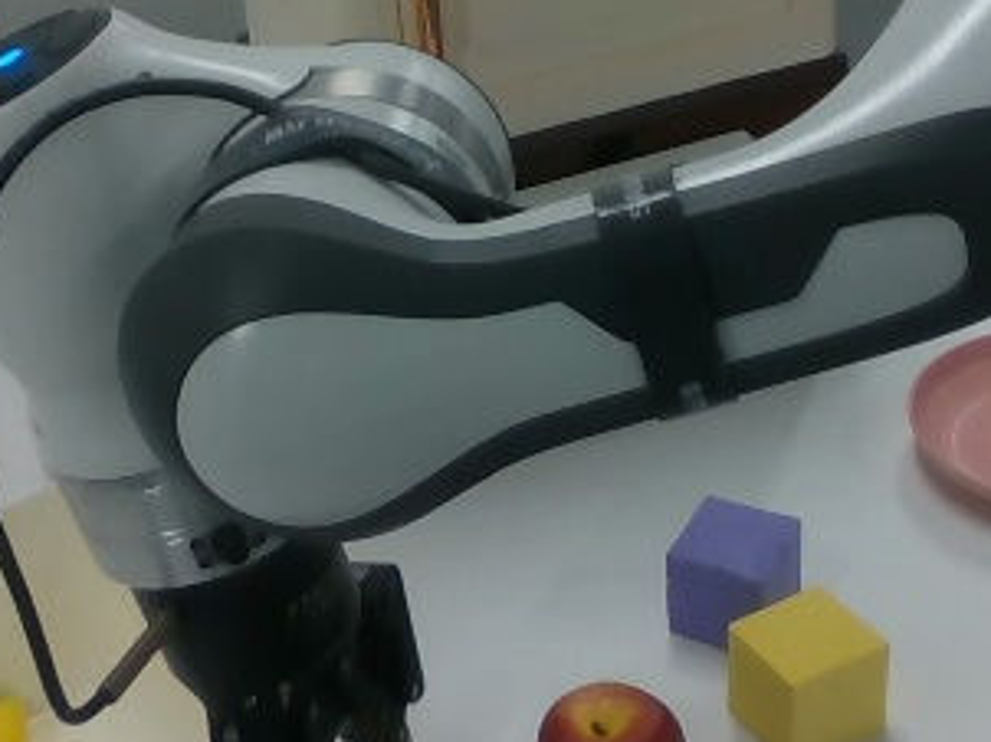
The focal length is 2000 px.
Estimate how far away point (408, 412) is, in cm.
51.3
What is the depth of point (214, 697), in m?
0.691
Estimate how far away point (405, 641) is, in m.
0.781
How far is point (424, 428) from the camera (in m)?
0.517
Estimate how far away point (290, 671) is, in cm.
68.5
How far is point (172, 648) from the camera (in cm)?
68.8
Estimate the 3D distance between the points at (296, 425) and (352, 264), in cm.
4.4
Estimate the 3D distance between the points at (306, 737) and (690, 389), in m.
0.256
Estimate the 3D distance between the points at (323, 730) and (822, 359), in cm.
27.7
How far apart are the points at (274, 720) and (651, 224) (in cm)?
28.5
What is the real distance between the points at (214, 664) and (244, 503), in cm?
17.0
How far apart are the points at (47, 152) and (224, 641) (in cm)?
18.7
